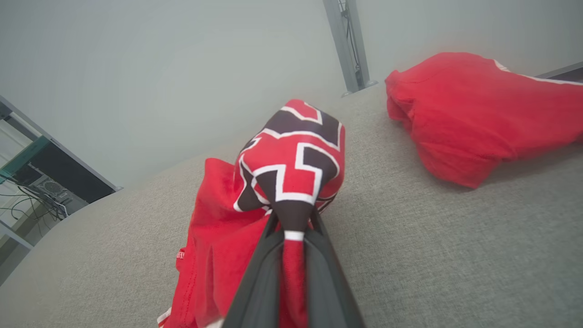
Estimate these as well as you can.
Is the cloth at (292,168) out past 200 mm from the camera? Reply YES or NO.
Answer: NO
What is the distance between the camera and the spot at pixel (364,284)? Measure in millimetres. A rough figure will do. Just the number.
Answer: 165
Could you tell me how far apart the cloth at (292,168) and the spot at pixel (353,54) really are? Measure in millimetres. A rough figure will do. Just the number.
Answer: 631
